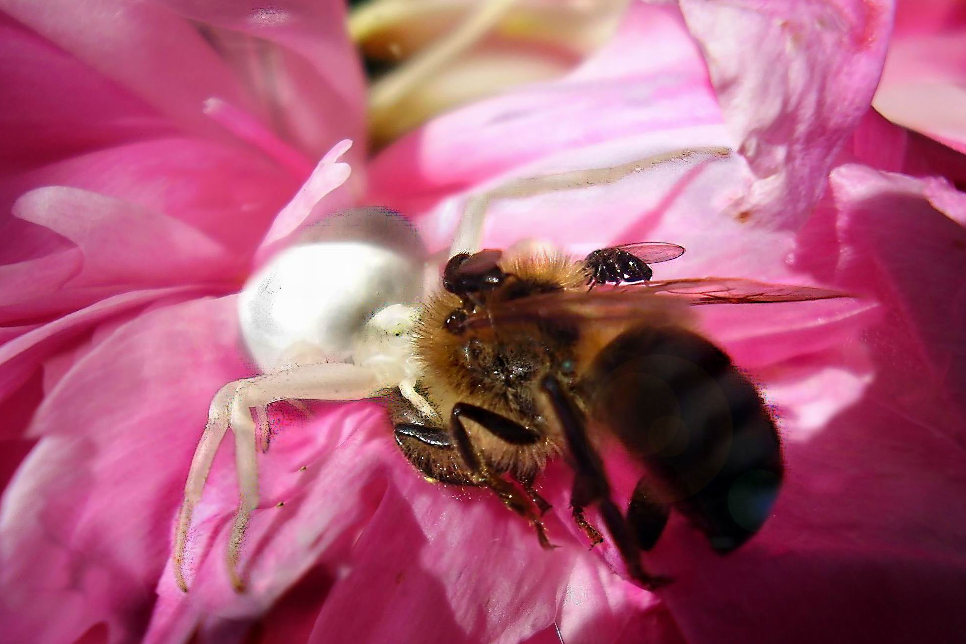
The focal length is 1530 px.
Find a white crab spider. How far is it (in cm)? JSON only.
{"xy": [341, 328], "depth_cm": 4.7}
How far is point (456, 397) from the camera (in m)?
0.046
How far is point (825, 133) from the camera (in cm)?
4.4
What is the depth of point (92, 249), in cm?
4.7
